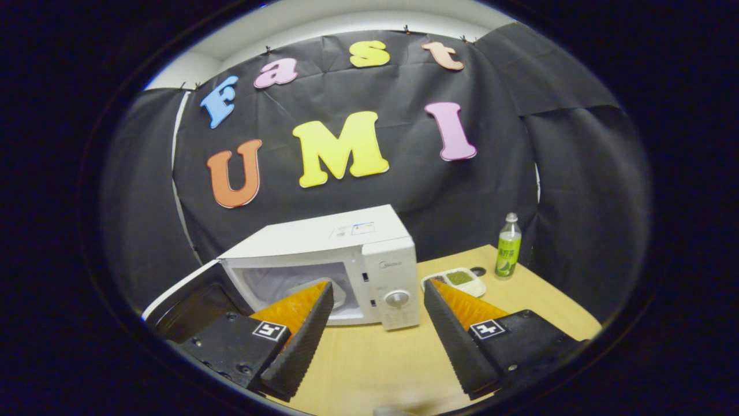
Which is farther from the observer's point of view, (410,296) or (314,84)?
(314,84)

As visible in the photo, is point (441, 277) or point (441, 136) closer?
point (441, 277)

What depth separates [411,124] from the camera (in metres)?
0.640

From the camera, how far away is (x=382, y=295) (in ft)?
0.966

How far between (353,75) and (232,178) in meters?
0.740

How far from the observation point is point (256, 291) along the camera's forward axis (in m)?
0.359

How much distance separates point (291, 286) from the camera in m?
0.470

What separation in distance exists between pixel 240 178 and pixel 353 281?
2.278 ft

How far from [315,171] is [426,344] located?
2.309 feet

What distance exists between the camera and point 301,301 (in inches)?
4.18

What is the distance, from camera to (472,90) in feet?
1.884

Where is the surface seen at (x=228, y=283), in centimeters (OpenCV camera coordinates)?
(-32.3, 18.1, 28.5)

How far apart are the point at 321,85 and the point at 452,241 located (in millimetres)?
957

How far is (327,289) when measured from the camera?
0.131 metres

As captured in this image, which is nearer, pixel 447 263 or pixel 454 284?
pixel 454 284

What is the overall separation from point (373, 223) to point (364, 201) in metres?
0.313

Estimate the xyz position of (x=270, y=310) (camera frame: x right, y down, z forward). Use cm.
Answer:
(-6.5, 7.1, 8.8)

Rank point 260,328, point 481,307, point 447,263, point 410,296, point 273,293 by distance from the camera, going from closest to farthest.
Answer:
point 260,328, point 481,307, point 410,296, point 273,293, point 447,263

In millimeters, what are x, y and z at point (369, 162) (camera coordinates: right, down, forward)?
(-9, -214, 669)

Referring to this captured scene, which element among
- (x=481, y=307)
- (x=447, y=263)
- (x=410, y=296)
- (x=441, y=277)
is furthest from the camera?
(x=447, y=263)

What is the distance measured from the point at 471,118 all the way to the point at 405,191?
0.492 metres

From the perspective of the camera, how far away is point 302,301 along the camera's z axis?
10.7 centimetres

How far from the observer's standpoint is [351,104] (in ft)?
2.053
